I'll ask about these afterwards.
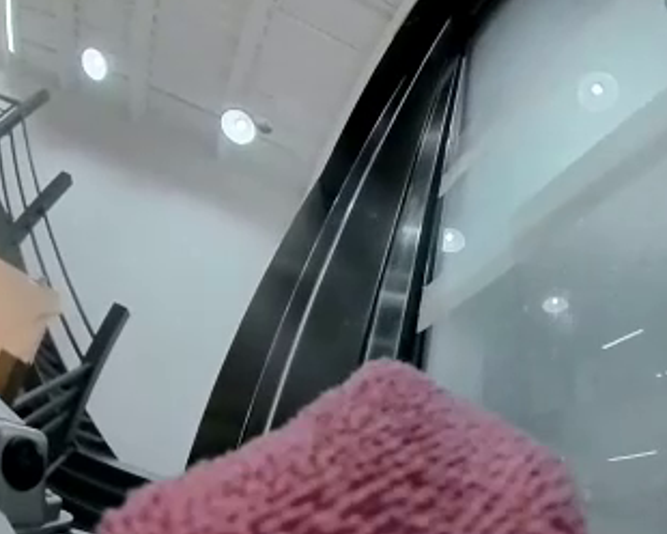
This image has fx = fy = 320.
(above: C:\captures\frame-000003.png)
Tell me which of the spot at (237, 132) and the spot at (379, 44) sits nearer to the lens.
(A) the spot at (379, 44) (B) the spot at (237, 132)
A

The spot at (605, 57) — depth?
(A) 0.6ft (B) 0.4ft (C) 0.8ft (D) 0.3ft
A

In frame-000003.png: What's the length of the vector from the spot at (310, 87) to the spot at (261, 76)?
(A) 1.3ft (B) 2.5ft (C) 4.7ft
B

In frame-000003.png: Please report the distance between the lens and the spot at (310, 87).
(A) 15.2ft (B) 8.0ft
A

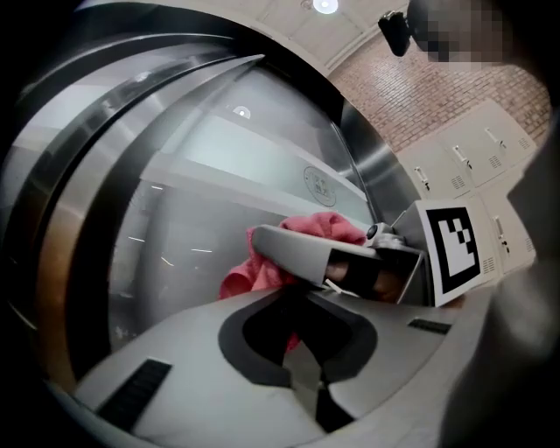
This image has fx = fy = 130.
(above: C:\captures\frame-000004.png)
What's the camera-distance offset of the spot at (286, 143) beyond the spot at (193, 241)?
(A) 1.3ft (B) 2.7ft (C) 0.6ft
C

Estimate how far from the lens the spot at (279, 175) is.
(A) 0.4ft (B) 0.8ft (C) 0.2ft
B

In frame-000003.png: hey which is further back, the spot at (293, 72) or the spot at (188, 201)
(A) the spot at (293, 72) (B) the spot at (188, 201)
B

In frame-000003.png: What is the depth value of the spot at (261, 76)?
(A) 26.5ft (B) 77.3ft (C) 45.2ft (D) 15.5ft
D

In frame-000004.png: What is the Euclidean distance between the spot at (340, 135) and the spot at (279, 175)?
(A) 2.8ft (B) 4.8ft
A

